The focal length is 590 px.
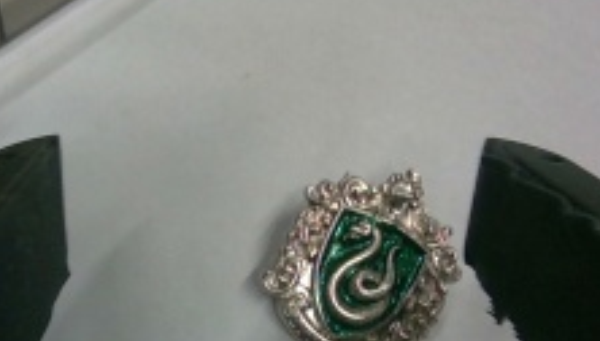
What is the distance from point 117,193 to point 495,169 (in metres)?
0.07

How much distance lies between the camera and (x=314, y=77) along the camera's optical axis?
0.496 feet

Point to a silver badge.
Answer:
(363,269)

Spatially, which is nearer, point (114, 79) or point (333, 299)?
point (333, 299)

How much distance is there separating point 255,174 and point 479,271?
54 millimetres

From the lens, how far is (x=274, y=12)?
0.16 metres

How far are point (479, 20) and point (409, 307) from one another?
0.320 ft

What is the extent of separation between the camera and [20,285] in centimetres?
7.0

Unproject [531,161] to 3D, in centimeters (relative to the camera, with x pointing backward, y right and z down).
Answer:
(-8.8, 3.2, -0.1)

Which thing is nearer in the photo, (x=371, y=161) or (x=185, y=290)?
(x=185, y=290)

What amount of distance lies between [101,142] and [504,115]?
0.10 metres

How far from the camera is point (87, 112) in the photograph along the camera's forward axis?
0.13m

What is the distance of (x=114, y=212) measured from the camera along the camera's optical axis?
119 millimetres

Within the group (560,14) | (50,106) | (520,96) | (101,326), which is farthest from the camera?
(560,14)

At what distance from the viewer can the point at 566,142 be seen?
0.531 ft

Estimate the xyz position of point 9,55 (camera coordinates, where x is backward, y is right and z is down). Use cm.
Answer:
(-13.1, -6.9, -2.7)

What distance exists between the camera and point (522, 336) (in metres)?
0.09

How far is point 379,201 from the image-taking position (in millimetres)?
122
